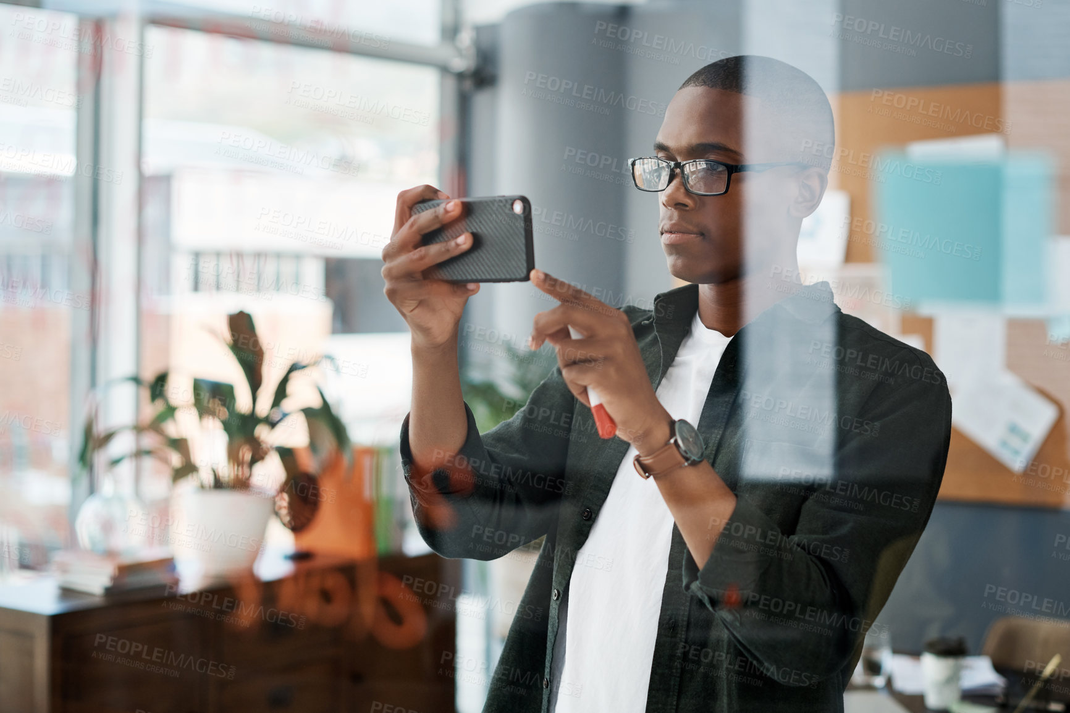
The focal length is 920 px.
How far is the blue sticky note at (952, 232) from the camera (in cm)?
138.1
